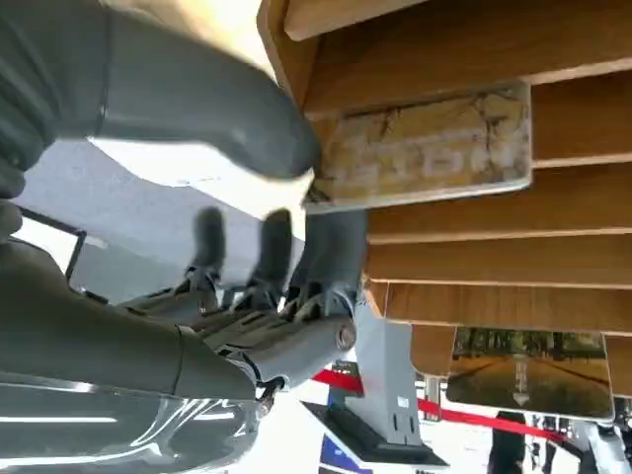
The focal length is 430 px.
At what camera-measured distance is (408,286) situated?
199 mm

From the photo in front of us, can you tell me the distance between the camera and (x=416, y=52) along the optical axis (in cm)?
13.3

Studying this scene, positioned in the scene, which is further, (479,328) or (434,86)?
(479,328)

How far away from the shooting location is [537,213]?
141mm

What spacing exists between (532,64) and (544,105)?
2.7 cm

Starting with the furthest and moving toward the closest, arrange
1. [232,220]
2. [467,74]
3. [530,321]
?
[232,220] > [530,321] > [467,74]

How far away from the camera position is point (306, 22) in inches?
5.07

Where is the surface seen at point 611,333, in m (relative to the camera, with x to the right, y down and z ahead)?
(0.110, 0.036, 0.157)

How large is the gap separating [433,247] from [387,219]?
2.4 centimetres

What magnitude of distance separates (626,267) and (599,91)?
0.06m

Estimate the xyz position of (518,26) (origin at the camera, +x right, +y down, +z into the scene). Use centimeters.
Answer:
(5.6, -5.9, 11.8)

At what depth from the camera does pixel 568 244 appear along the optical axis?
15.3 centimetres

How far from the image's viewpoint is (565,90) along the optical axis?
133mm

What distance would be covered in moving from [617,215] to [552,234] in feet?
0.06

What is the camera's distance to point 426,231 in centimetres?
15.7

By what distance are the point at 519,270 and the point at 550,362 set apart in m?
0.04

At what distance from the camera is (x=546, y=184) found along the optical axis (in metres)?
0.14

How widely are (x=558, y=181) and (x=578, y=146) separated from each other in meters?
0.02

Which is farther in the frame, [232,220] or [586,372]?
[232,220]

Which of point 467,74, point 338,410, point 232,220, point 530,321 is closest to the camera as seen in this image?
point 467,74

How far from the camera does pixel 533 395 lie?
15.4 cm

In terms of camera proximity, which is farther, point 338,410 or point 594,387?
point 338,410

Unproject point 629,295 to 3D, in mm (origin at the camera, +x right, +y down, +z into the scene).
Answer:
(118, 22, 159)
